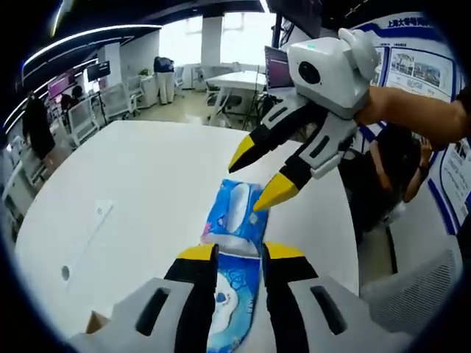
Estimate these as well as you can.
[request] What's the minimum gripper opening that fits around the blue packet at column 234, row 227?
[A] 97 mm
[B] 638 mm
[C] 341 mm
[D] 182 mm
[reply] A
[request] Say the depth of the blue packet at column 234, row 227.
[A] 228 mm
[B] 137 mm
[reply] A
